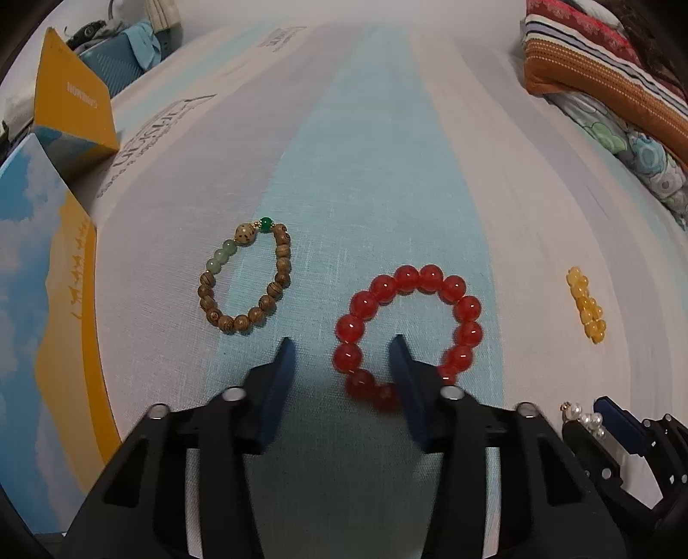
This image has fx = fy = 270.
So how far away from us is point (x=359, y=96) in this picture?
approx. 272mm

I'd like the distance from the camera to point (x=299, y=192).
approx. 169mm

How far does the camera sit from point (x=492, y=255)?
approx. 147mm

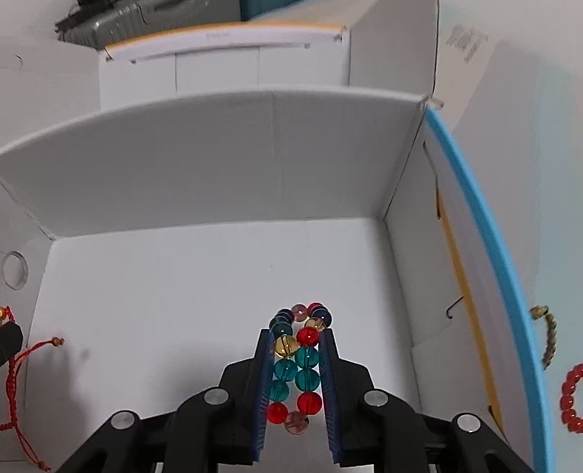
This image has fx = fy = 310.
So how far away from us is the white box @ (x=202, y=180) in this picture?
approx. 208mm

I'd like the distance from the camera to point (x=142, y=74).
approx. 331mm

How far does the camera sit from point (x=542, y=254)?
approx. 243mm

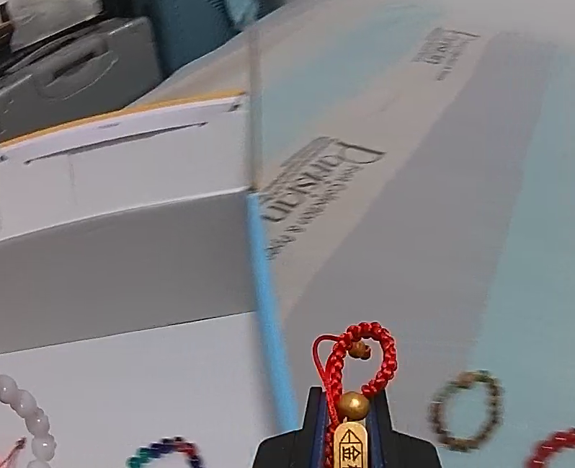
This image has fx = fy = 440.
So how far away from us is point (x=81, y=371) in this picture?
approx. 333mm

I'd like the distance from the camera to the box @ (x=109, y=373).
approx. 329mm

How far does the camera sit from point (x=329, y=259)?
approx. 410mm

